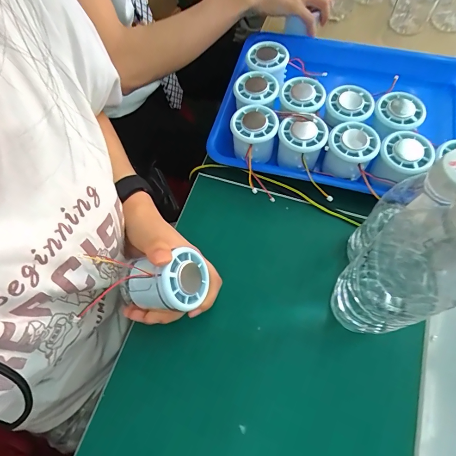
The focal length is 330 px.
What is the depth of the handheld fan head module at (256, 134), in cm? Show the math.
Endpoints: (255, 104), (255, 162)
Actual size ≈ 7.1 cm
Apparent size = 162 − 104 = 58 px
Depth = focal length × actual size ÷ apparent size = 330 × 7.1 ÷ 58 = 40.4 cm
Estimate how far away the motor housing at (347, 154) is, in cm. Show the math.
Endpoints: (358, 122), (346, 178)
Actual size ≈ 6.9 cm
Apparent size = √((358 − 346)² + (178 − 122)²) = 57 px
Depth = focal length × actual size ÷ apparent size = 330 × 6.9 ÷ 57 = 39.9 cm
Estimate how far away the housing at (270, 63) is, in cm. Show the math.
Endpoints: (246, 54), (285, 77)
Actual size ≈ 6.2 cm
Apparent size = √((285 − 246)² + (77 − 54)²) = 45 px
Depth = focal length × actual size ÷ apparent size = 330 × 6.2 ÷ 45 = 45.5 cm
